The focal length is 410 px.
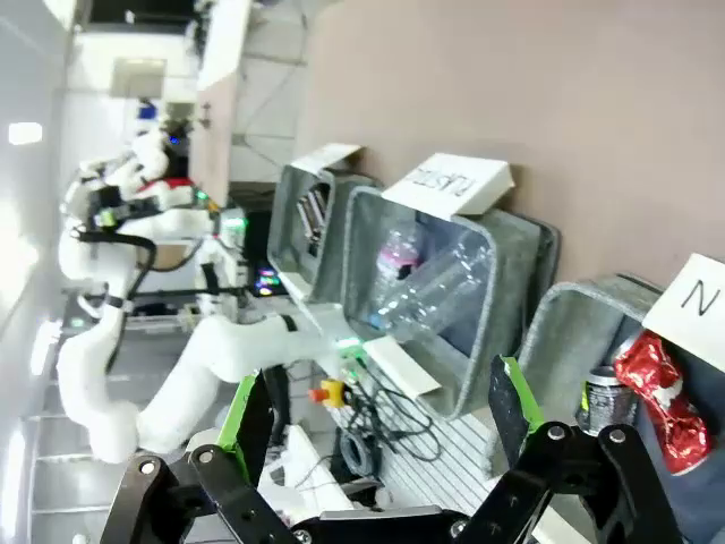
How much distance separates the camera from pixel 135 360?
12.712ft

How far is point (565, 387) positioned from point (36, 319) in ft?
14.64

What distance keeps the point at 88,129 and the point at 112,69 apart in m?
0.83

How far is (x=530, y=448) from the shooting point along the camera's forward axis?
96 mm

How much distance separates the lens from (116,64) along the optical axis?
4115 mm

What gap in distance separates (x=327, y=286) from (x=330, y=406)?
2.051 ft

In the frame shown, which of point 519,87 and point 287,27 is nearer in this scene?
point 519,87

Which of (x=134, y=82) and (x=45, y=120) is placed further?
(x=134, y=82)

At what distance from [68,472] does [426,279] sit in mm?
3428

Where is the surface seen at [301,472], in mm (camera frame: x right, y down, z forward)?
(-186, 585, 1162)

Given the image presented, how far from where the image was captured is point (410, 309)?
0.54m

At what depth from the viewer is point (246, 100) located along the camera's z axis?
94.36 inches

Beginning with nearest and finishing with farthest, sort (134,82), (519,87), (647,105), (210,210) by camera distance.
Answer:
(647,105)
(519,87)
(210,210)
(134,82)

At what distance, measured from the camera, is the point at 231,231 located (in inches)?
74.42

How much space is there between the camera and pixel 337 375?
1.02 metres

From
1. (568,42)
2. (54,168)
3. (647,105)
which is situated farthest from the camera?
(54,168)

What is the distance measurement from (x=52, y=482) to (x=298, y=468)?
2.66 metres

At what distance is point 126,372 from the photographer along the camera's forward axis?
12.097ft

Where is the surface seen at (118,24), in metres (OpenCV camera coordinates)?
(-3.141, -3.276, 3.932)

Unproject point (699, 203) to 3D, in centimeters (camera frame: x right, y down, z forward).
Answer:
(29.0, -6.6, 26.8)

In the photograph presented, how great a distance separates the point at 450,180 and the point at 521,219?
0.09 meters

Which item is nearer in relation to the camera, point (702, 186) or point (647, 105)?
point (702, 186)

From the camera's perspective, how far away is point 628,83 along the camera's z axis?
31.1 centimetres
